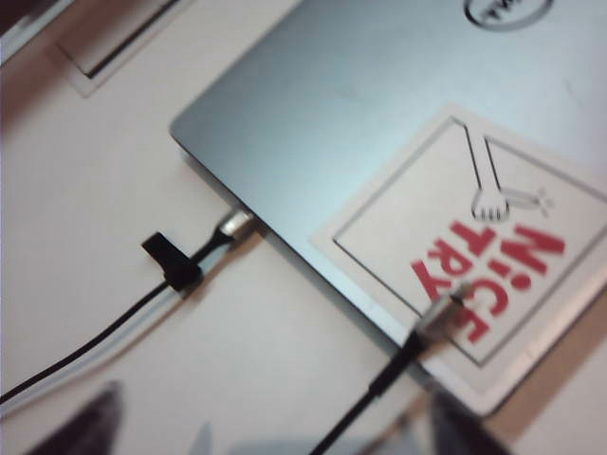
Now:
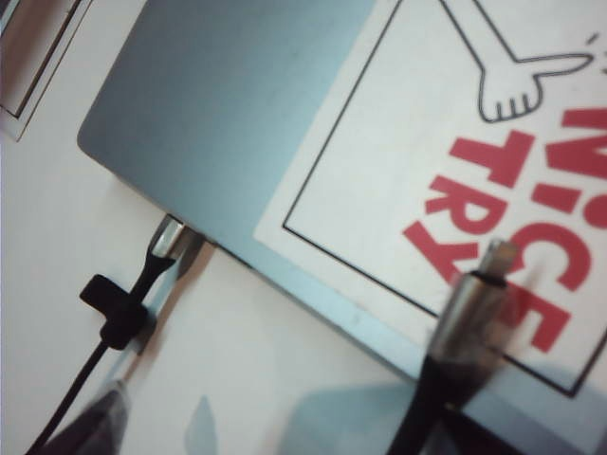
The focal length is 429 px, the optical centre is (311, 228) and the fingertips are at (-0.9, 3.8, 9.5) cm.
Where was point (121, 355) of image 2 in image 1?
[167, 297]
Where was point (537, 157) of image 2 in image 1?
[495, 245]
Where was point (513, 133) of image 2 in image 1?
[486, 228]
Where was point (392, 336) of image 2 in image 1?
[391, 319]
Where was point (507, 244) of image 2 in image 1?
[469, 285]
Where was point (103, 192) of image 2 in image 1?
[169, 170]
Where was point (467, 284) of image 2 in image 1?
[444, 300]
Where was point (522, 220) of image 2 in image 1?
[479, 275]
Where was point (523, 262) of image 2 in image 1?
[473, 296]
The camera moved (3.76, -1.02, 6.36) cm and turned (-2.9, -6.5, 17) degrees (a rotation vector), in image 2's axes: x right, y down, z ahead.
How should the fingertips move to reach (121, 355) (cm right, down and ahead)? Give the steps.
Match in image 1: (167, 297)
Lens distortion: small
Corrected for the turn = (167, 297) rotated by (2.9, 6.5, -17) degrees = (242, 304)
Parallax in x = 242 - 121 = 121 px
Pixels from centre = 242 - 311 = -69 px
Depth = (focal length · move right - pixels from centre · move ahead) / parallax = (429 · 3.76 - (-69) · 6.36) / 121 = (1613.04 - (-438.84)) / 121 = 2051.88 / 121 = 17.0 cm
Right of the camera = (x - centre x) · depth / focal length = (121 - 311) · 17.0 / 429 = -7.5 cm
Down from the camera = (y - centre y) · depth / focal length = (355 - 228) · 17.0 / 429 = 5.0 cm
Offset = (right, down, depth) - fingertips = (-7.5, 5.0, 17.0) - (-0.9, 3.8, 9.5) = (-6.6, 1.2, 7.5) cm
If I closed now, would that point be between the fingertips? no
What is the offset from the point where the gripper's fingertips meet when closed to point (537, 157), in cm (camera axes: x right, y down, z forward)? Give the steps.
Match in image 1: (495, 245)
Lens distortion: small
Corrected for the turn = (495, 245) rotated by (2.9, 6.5, -17) degrees = (549, 159)
Parallax in x = 549 - 537 = 12 px
Pixels from centre = 549 - 311 = 238 px
Depth = (focal length · move right - pixels from centre · move ahead) / parallax = (429 · 3.76 - 238 · 6.36) / 12 = (1613.04 - 1513.68) / 12 = 99.36 / 12 = 8.3 cm
Right of the camera = (x - centre x) · depth / focal length = (537 - 311) · 8.3 / 429 = 4.4 cm
Down from the camera = (y - centre y) · depth / focal length = (157 - 228) · 8.3 / 429 = -1.4 cm
Offset = (right, down, depth) - fingertips = (4.4, -1.4, 8.3) - (-0.9, 3.8, 9.5) = (5.3, -5.2, -1.2) cm
If I closed now, would that point be between the fingertips? no
